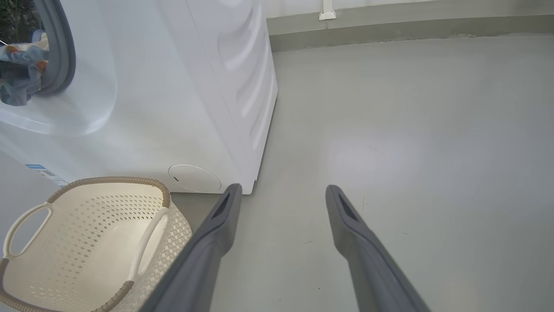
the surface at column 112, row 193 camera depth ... 42.2 centimeters
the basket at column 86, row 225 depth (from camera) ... 43.9 centimeters
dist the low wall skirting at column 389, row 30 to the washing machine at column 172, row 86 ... 83.9 centimeters
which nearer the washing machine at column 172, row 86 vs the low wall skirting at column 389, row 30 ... The washing machine
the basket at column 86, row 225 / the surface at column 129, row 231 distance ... 8.3 centimeters
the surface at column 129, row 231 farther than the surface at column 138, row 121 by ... 15.9 centimeters
